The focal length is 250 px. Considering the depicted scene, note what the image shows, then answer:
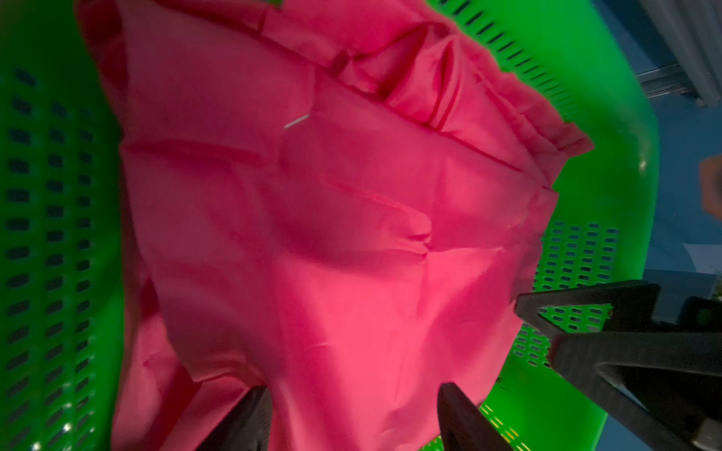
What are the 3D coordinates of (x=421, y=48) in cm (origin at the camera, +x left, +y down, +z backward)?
(-2.5, -6.7, -9.8)

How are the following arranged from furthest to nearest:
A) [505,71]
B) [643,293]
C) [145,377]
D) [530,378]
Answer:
[530,378], [643,293], [505,71], [145,377]

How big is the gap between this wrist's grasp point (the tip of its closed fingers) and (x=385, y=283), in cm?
3.9

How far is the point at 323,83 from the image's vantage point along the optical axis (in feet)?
0.30

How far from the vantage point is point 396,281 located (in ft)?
0.40

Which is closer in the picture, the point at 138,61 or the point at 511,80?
the point at 138,61

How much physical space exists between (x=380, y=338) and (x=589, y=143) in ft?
0.60

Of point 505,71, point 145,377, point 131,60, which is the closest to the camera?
point 131,60

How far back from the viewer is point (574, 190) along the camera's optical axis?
20.7 centimetres

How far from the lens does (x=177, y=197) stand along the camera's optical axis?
0.09 metres

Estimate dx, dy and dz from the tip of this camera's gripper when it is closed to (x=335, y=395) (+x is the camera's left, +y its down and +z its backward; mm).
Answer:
(10, 19, -20)

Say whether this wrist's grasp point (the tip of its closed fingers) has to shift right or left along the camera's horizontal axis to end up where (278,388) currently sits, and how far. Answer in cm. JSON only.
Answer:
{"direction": "left", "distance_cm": 3.2}

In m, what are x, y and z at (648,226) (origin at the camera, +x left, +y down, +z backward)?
(-0.215, -0.006, -0.186)

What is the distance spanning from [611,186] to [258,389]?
261 millimetres

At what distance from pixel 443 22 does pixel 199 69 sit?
0.09m

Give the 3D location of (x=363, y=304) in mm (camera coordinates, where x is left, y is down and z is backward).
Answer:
(-2, 31, -118)

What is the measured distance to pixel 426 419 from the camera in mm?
157

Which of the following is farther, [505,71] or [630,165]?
[630,165]

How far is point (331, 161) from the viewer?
0.329ft

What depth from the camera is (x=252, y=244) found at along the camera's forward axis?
0.09 metres

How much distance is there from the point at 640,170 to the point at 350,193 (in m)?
0.21

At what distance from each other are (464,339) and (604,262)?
139mm

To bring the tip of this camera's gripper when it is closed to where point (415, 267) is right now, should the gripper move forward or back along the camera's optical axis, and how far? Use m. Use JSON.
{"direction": "forward", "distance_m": 0.029}

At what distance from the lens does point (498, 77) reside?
0.12 metres

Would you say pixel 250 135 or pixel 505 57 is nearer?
pixel 250 135

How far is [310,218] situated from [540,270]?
23.5cm

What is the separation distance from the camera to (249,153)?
89mm
